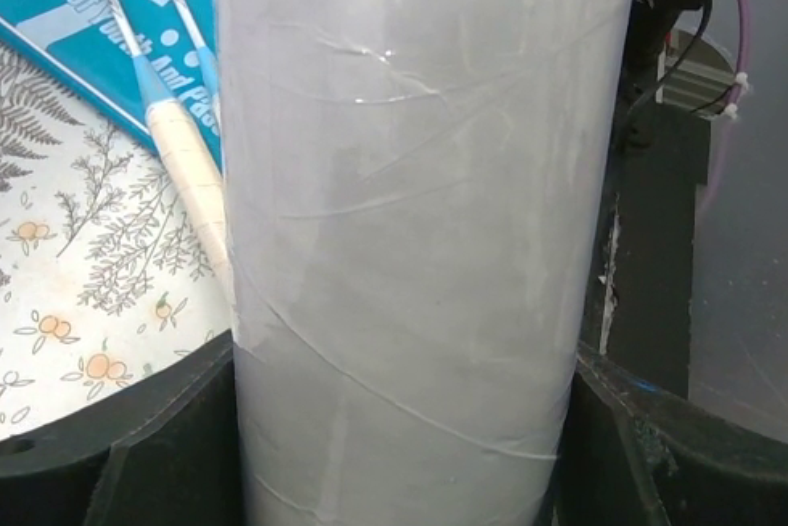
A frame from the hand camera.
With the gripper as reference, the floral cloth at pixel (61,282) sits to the left.
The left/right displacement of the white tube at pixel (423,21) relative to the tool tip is 3 mm to the right.
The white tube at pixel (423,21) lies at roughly 71 mm from the camera.
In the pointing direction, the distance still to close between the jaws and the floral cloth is 127 mm.
